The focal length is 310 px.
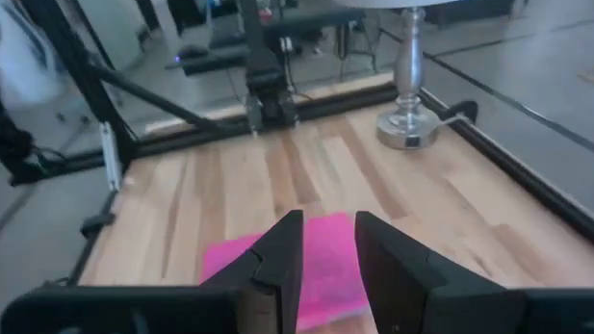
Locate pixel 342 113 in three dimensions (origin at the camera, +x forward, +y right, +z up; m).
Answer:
(0.794, 0.115, 0.136)

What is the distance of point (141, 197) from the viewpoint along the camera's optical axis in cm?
64.1

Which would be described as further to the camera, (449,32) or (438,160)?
(449,32)

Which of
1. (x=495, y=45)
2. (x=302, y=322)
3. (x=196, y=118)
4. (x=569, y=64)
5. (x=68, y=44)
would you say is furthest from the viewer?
(x=495, y=45)

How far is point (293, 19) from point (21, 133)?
0.887m

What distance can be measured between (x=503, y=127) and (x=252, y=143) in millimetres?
2206

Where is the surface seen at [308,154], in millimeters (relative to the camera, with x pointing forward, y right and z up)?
(673, 25, 27)

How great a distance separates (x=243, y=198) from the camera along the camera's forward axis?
23.20 inches

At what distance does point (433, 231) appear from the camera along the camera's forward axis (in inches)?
18.16

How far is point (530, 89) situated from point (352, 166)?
107.20 inches

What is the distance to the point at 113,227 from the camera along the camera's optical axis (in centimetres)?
58.1

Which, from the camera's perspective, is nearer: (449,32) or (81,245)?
(81,245)

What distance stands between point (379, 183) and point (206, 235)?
0.316 m

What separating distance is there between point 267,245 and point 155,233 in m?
0.541

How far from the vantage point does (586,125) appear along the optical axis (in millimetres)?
2069

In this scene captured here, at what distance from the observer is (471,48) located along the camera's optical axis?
3404 millimetres

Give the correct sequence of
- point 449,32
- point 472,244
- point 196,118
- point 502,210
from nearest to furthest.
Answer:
point 472,244
point 502,210
point 196,118
point 449,32

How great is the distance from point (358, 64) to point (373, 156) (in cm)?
276.4

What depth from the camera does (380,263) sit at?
0.081 metres

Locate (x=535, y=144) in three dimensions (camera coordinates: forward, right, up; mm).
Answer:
(2025, 1571, 146)

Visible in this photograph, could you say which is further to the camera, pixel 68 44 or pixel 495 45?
pixel 495 45

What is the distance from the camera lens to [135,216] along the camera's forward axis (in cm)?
59.6

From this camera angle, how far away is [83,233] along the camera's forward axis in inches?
22.79
